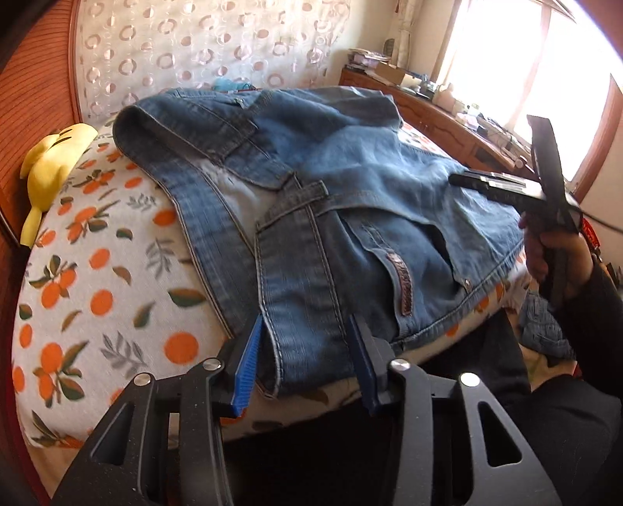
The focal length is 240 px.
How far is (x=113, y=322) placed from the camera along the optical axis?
110 millimetres

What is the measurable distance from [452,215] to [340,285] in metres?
0.142

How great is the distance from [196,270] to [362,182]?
13.7 cm

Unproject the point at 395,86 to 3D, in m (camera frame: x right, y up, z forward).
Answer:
(0.653, 1.304, 1.336)

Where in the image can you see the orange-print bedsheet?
(97, 280)

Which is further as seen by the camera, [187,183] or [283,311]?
[187,183]

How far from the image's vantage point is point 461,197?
20.0 centimetres

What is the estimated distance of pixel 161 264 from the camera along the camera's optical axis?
5.63 inches

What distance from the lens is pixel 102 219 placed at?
153 mm

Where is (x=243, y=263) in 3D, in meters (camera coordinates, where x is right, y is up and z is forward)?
(-0.042, 0.000, 0.155)

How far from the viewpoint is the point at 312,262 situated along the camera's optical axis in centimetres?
14.6

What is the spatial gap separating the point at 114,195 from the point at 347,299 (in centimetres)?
23.0

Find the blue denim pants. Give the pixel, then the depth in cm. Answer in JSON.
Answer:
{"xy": [351, 218], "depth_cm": 16.0}

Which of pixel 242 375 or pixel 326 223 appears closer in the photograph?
pixel 242 375

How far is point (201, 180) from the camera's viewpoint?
19.4 cm

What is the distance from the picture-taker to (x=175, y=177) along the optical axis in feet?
0.630

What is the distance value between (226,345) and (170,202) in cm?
14.8

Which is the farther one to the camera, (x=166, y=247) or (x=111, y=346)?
(x=166, y=247)

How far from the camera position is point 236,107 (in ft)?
0.711
